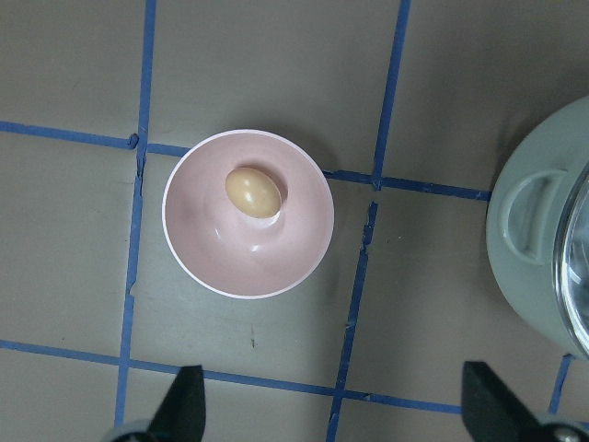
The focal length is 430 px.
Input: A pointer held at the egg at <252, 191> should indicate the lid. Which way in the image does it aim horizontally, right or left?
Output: Right
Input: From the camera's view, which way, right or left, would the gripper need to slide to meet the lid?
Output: Right
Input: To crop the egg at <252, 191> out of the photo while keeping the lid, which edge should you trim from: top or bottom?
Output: Top
